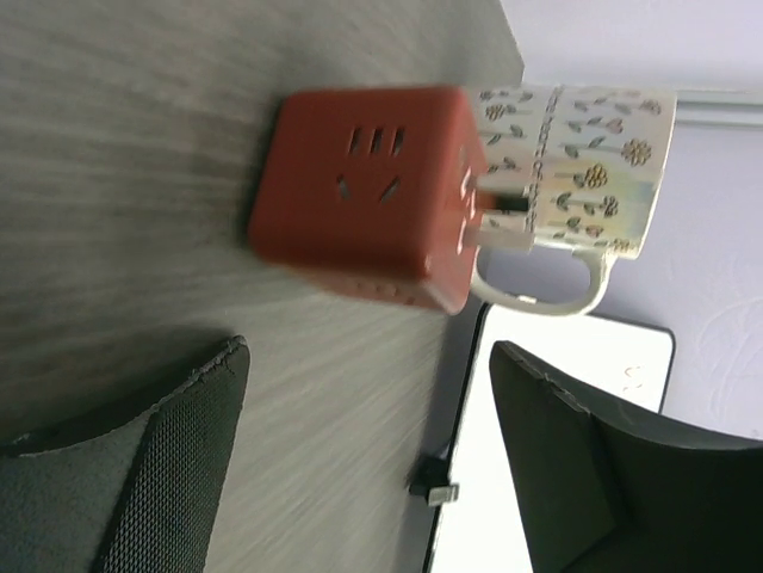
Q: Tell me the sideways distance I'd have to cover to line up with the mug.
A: Roughly 99 millimetres right for the mug.
